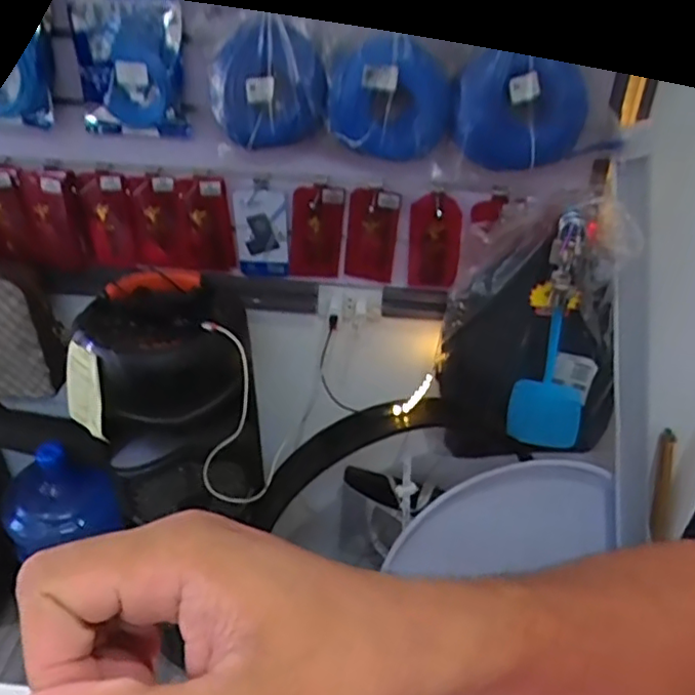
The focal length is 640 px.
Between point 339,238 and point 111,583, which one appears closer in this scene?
point 111,583

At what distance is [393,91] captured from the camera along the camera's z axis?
2.616ft

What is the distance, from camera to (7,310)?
1.069m

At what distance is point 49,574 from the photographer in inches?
7.14

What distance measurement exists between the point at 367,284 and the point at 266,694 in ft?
3.072

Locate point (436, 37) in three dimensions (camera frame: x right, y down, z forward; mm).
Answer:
(102, -357, 740)

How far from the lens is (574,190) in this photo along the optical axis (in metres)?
0.929

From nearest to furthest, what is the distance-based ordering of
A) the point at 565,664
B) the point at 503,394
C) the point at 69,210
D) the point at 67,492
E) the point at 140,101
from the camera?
the point at 565,664
the point at 140,101
the point at 69,210
the point at 503,394
the point at 67,492

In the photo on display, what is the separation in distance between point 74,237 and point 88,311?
0.165m

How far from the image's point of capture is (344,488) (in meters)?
1.407

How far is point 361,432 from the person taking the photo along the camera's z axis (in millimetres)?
1073

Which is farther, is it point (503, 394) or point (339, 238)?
point (503, 394)

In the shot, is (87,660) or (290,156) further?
(290,156)

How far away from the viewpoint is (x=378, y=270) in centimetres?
106.3

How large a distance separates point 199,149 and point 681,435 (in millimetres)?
1076

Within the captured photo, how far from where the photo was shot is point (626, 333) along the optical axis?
111.2 centimetres

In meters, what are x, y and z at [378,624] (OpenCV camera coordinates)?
(0.010, 0.088, 0.203)

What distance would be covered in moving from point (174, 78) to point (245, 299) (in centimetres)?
37.7

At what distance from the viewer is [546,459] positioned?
47.97 inches

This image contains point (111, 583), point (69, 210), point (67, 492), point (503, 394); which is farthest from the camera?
point (67, 492)

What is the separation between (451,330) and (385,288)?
0.131 meters

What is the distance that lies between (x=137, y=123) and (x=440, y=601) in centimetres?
87.6

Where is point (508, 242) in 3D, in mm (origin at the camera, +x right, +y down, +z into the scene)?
(257, -168, 1025)
